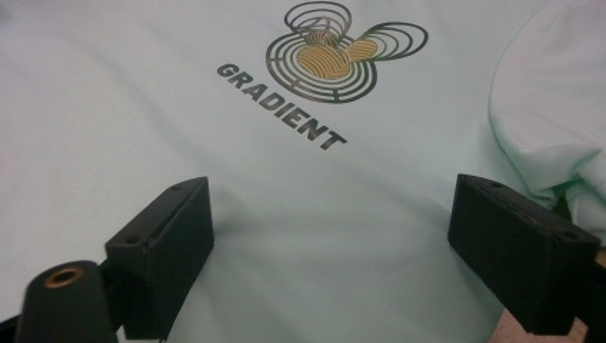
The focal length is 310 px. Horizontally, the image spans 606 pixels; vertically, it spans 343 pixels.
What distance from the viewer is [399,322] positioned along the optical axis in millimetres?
102

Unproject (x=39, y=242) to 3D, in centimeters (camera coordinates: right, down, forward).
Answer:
(-9.7, 2.6, 11.3)

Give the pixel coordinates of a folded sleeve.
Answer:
(549, 107)

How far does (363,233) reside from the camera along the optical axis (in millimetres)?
96

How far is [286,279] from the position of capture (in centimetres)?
10.9

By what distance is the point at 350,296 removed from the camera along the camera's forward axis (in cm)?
10.6

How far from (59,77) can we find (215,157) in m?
0.101

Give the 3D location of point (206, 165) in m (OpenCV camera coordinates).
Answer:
(-0.035, -0.002, 0.113)

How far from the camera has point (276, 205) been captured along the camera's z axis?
0.329ft

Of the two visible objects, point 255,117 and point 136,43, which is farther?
point 136,43

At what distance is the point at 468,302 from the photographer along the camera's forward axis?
8.6 centimetres

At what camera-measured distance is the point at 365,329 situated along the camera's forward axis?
101 millimetres

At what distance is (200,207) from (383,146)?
74 mm

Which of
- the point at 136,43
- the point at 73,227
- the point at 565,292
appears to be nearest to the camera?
the point at 565,292

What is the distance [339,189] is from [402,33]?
117mm

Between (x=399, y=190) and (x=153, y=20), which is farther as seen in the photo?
(x=153, y=20)

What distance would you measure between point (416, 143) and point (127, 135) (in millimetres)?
124

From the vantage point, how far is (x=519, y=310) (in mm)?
70
